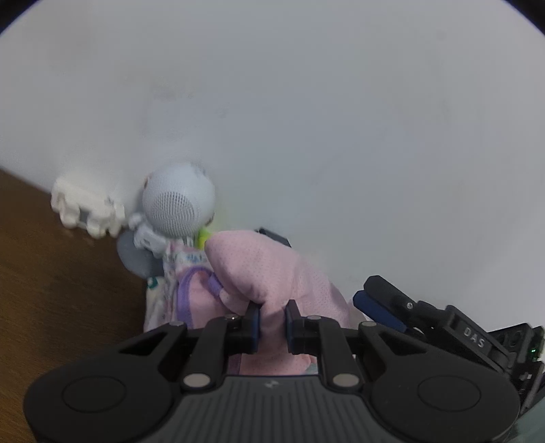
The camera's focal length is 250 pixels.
Q1. Find the depth of the surface at column 486, row 190. Answer in a sentence.
A1. The z-distance from the camera to the surface at column 486, row 190 is 38.9 cm.

Q2. The surface at column 457, row 238 — depth? Answer in a sentence.
A2. The camera depth at the surface at column 457, row 238 is 46.3 cm.

Q3. Report the point-to-point distance between the surface at column 249, row 143 and the surface at column 403, row 242. Answer in a sentence.
A3. The surface at column 249, row 143 and the surface at column 403, row 242 are 33.3 cm apart.

Q4. Could you estimate how far the surface at column 249, row 143 is from the camera? Answer in a sentence.
A4. The surface at column 249, row 143 sits 26.7 cm from the camera.

Q5. what's the real distance the surface at column 262, row 96 to the surface at column 486, row 190
Answer in a sentence.
A5. The Euclidean distance from the surface at column 262, row 96 to the surface at column 486, row 190 measures 49.6 cm.

Q6. Would the surface at column 457, row 142 be more than 20 cm from the camera in this shot? Write 1 for yes and 0 for no.
A6. 1

